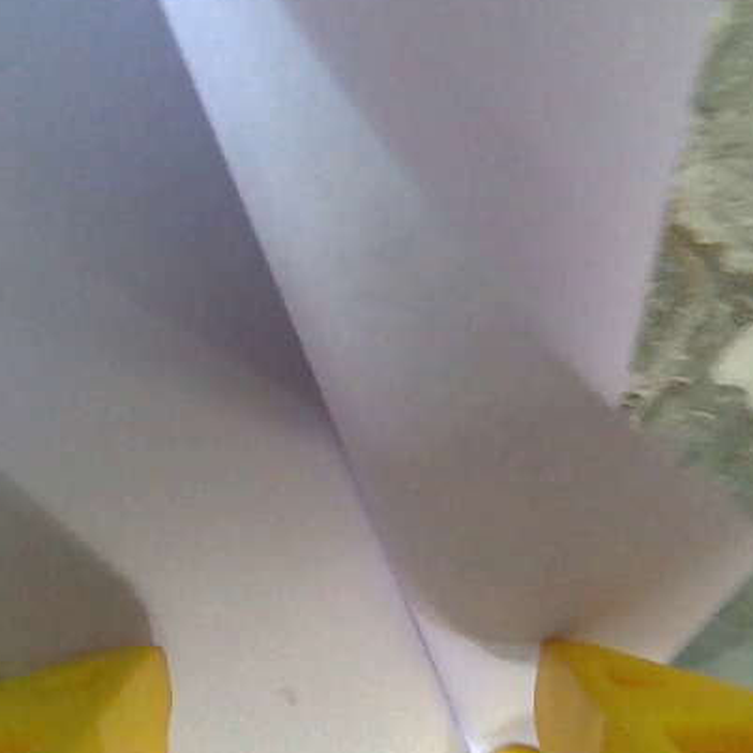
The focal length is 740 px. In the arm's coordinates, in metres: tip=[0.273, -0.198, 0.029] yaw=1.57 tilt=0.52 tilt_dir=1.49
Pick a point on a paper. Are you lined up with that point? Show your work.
Paper: at (135, 442)
Where the gripper would land: (297, 611)
Error right in the image ≈ -0.019 m
Error up in the image ≈ 0.033 m
Image right, in the arm's axes = (cos(yaw), sin(yaw)) = (cos(1.57), sin(1.57)) = (0.001, 1.000)
Image up, in the arm's axes = (-sin(yaw), cos(yaw)) = (-1.000, 0.001)
Move = error right × image right + error up × image up = -0.019 × (0.001, 1.000) + 0.033 × (-1.000, 0.001) = (-0.033, -0.019) m
New position = tip + move = (0.273, -0.198) + (-0.033, -0.019) = (0.240, -0.217) m
Length of the move = √((-0.033)² + (-0.019)²) = 0.038 m
Lined up (within 0.02 m)? 0.038 ≥ 0.02, so no
